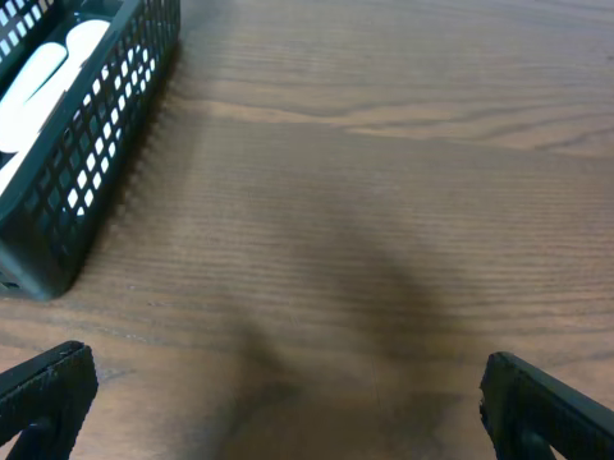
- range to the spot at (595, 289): 0.25 metres
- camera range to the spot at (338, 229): 0.25 metres
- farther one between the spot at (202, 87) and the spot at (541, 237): The spot at (202, 87)
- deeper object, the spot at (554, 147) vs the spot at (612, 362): The spot at (554, 147)
